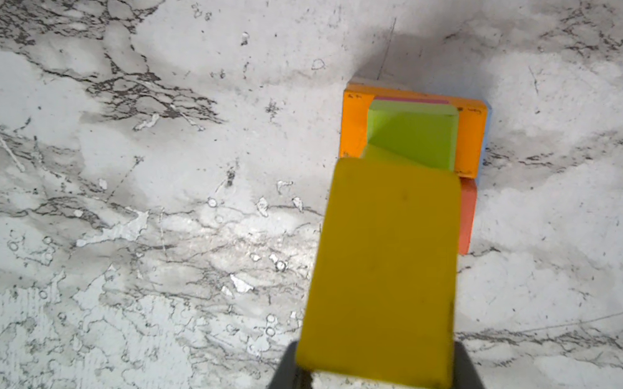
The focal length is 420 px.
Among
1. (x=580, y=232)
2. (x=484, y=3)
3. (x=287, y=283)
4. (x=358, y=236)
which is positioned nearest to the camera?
(x=358, y=236)

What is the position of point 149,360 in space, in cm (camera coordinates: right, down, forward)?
(-9.1, 8.8, 28.2)

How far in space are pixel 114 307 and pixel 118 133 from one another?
3.89 inches

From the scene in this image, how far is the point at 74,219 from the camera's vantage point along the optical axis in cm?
25.6

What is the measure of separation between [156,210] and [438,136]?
166 millimetres

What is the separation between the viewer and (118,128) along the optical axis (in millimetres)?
228

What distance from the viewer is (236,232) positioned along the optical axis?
235 mm

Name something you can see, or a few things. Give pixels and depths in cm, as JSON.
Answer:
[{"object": "yellow block", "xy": [384, 273], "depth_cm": 9.4}]

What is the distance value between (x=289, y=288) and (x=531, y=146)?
143mm

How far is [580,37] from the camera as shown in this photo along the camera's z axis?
15.8cm

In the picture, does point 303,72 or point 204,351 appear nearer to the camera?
point 303,72

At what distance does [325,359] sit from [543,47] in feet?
0.498

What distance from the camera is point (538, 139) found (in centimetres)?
17.9

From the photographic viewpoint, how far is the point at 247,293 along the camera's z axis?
0.814 feet

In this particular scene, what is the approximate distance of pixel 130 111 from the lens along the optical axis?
0.223 meters

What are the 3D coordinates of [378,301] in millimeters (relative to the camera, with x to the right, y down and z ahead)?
(15, 21, 92)

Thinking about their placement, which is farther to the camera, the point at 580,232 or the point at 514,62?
the point at 580,232

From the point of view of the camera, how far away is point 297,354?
91 mm
